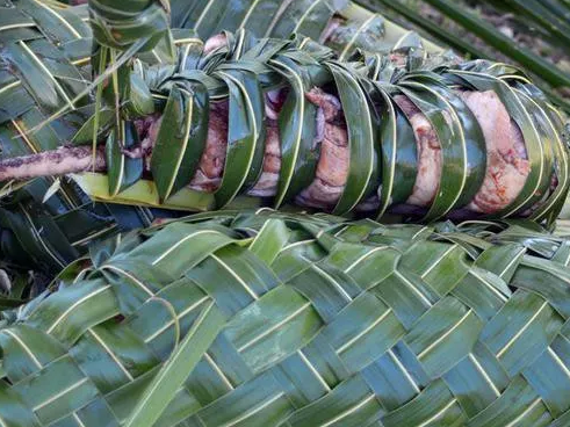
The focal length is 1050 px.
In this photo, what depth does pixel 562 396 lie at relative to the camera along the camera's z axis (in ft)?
3.15

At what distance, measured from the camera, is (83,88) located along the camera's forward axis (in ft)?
3.73

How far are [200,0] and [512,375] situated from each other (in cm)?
71

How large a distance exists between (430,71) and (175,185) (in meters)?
0.32

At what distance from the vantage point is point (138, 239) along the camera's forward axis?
1.00 meters

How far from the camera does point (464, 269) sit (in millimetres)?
983

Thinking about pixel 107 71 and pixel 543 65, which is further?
pixel 543 65

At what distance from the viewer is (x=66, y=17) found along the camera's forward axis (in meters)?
1.24

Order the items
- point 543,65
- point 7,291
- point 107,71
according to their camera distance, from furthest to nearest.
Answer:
point 543,65
point 7,291
point 107,71

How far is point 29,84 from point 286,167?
305mm

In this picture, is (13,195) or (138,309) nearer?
(138,309)

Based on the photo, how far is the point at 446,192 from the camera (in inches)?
42.8

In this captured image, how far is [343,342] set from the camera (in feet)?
3.00

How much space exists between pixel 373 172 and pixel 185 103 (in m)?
0.21

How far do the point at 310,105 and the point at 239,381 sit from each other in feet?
1.00

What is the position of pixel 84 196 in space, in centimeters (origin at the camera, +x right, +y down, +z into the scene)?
(-21, -2, 110)

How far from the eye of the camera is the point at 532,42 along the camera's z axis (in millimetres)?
1810

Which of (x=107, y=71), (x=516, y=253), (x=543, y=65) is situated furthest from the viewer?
(x=543, y=65)

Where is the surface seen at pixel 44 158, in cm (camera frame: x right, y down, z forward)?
(-22, -5, 97)

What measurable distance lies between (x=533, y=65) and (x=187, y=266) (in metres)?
0.80

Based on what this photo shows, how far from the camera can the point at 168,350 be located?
892 millimetres

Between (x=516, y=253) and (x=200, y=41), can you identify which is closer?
(x=516, y=253)

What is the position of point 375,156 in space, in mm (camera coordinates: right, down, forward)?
(92, -59, 1063)
